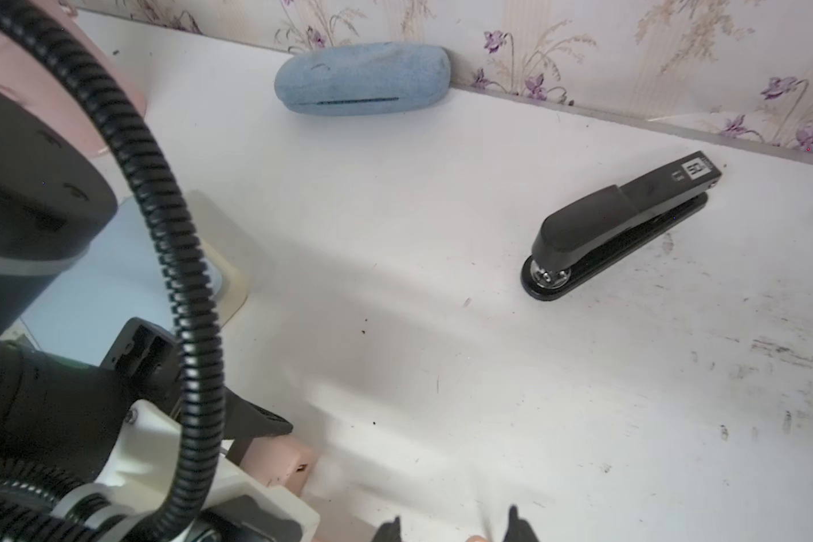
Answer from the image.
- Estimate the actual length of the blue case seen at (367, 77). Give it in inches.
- 6.3 in
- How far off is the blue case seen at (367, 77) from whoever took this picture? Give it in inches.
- 13.1 in
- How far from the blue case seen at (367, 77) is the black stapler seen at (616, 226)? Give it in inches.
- 9.5 in
